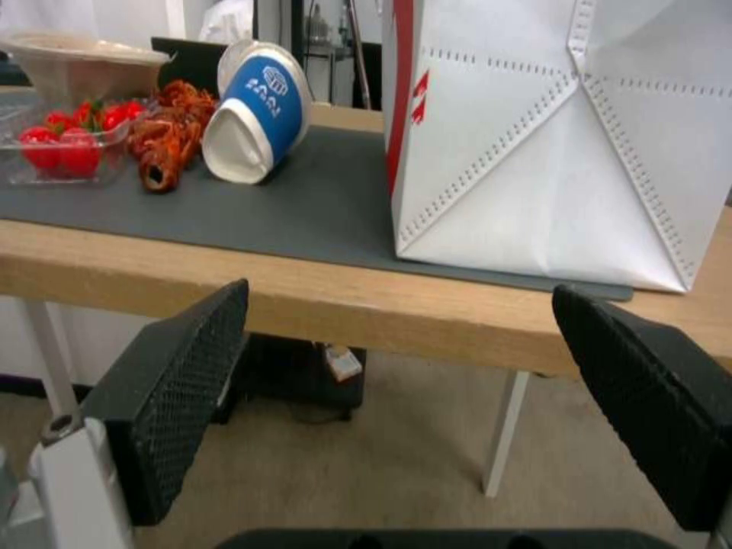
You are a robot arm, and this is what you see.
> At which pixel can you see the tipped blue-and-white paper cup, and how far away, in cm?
[256, 110], 32.6cm
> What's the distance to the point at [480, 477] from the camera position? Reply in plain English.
Relative to the camera, the point at [480, 477] sits at a depth of 105.8cm.
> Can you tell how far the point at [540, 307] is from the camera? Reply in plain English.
The depth at the point at [540, 307] is 21.2cm.
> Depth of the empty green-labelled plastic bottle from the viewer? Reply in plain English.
I can't find the empty green-labelled plastic bottle in this picture.
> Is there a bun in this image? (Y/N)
N.
